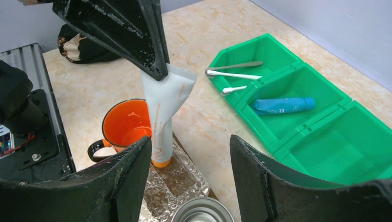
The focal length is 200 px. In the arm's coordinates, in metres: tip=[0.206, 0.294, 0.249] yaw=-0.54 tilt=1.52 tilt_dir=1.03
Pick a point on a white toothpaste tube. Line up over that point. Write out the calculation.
White toothpaste tube: at (162, 120)
Going straight down, the gripper lands at: (190, 191)
Offset right in the image ≈ -0.028 m
Offset up in the image ≈ 0.035 m
Image right, in the arm's axes = (cos(yaw), sin(yaw)) = (cos(-0.54), sin(-0.54)) = (0.858, -0.514)
Image up, in the arm's axes = (-sin(yaw), cos(yaw)) = (0.514, 0.858)
Move = offset right × image right + offset up × image up = -0.028 × (0.858, -0.514) + 0.035 × (0.514, 0.858) = (-0.006, 0.044) m
New position = tip + move = (0.206, 0.294) + (-0.006, 0.044) = (0.200, 0.338) m
Distance to move = √((-0.006)² + 0.044²) = 0.044 m
Lined up before the move (within 0.02 m)? 0.044 ≥ 0.02, so no
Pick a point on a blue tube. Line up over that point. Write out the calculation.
Blue tube: at (282, 105)
Going straight down, the gripper lands at: (190, 191)
Offset right in the image ≈ 0.193 m
Offset up in the image ≈ 0.195 m
Image right, in the arm's axes = (cos(yaw), sin(yaw)) = (cos(-0.54), sin(-0.54)) = (0.858, -0.514)
Image up, in the arm's axes = (-sin(yaw), cos(yaw)) = (0.514, 0.858)
Move = offset right × image right + offset up × image up = 0.193 × (0.858, -0.514) + 0.195 × (0.514, 0.858) = (0.266, 0.068) m
New position = tip + move = (0.206, 0.294) + (0.266, 0.068) = (0.472, 0.362) m
Distance to move = √(0.266² + 0.068²) = 0.275 m
Lined up before the move (within 0.02 m)? 0.275 ≥ 0.02, so no
